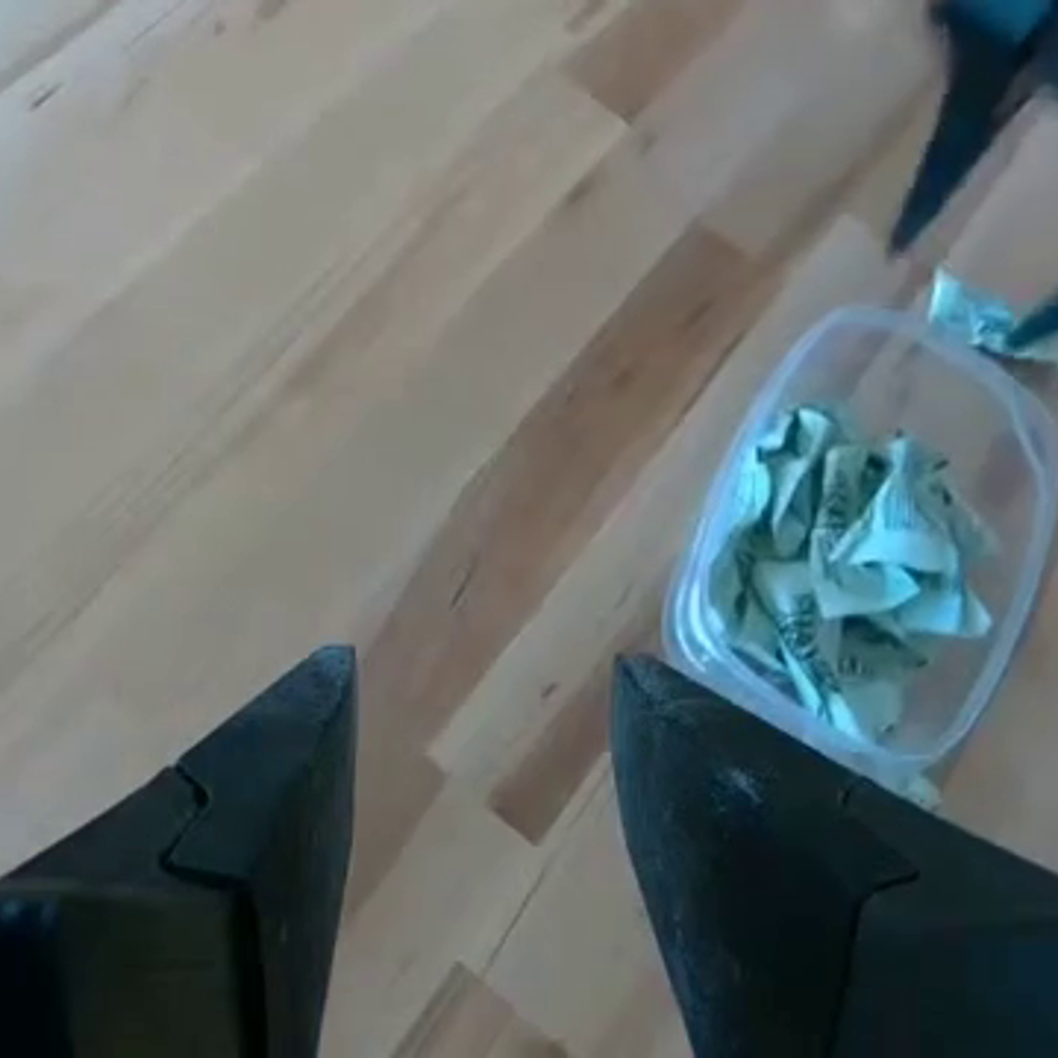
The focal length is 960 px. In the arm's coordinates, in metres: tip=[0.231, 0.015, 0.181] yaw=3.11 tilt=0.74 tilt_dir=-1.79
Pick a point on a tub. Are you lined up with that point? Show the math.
Tub: pixel (1021, 589)
Spot straight below the gripper: (338, 835)
Offset right in the image ≈ 0.244 m
Offset up in the image ≈ 0.087 m
Image right, in the arm's axes = (cos(yaw), sin(yaw)) = (cos(3.11), sin(3.11)) = (-1.000, 0.032)
Image up, in the arm's axes = (-sin(yaw), cos(yaw)) = (-0.032, -1.000)
Move = offset right × image right + offset up × image up = 0.244 × (-1.000, 0.032) + 0.087 × (-0.032, -1.000) = (-0.247, -0.079) m
Target = tip + move = (0.231, 0.015) + (-0.247, -0.079) = (-0.016, -0.064) m
Distance to move = √((-0.247)² + (-0.079)²) = 0.259 m
Lined up (within 0.02 m)? 0.259 ≥ 0.02, so no
